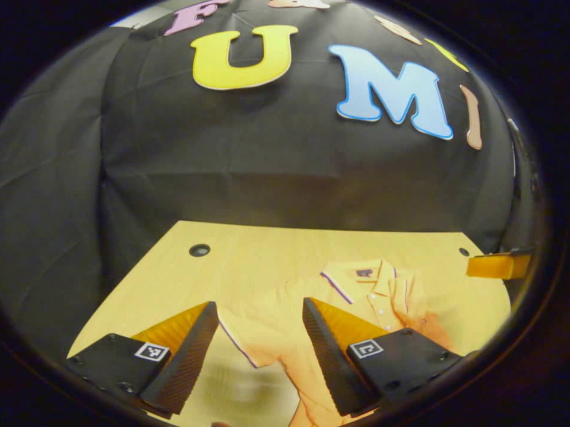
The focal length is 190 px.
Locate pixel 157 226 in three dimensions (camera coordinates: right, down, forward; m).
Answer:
(-0.318, 0.038, 0.399)

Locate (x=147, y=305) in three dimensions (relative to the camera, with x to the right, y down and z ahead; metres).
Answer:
(-0.162, 0.129, 0.160)

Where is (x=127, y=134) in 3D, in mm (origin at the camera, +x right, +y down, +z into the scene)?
(-378, -230, 311)

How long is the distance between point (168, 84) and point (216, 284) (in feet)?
1.495

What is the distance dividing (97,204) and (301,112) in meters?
0.532

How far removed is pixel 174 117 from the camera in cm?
29.5

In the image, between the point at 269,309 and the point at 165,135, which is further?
the point at 165,135

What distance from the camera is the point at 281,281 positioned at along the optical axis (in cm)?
24.2

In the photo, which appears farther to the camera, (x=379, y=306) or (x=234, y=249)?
(x=234, y=249)

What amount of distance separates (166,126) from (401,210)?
20.83 inches

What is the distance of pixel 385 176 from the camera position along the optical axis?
1.025ft

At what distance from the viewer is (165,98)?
275 mm

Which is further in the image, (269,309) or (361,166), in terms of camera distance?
(361,166)

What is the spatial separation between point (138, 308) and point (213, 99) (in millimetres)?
401

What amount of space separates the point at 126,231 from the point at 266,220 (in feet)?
1.300

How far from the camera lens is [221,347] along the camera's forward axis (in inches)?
5.80

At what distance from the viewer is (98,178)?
30.1 cm

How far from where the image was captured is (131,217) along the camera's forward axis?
388mm

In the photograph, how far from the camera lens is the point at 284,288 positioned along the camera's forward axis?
0.230 metres

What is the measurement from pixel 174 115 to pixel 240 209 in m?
0.267

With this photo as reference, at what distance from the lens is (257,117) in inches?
11.41
